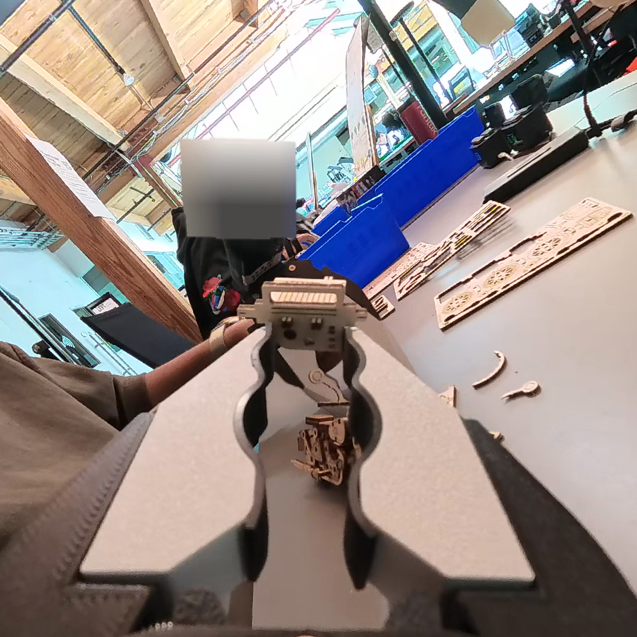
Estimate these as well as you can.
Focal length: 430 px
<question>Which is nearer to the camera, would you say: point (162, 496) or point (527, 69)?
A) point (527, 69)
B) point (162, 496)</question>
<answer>B)</answer>
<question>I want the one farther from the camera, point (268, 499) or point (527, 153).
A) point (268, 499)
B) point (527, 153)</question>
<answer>B)</answer>
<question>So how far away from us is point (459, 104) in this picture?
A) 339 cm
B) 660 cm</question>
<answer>A)</answer>
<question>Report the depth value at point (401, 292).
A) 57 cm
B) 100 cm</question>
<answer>A)</answer>
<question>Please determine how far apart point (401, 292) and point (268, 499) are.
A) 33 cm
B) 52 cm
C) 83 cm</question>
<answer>A)</answer>
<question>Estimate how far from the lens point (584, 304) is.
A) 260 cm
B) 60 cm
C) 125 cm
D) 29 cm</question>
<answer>D)</answer>
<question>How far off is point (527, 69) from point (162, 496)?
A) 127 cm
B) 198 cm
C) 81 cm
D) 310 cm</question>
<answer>D)</answer>
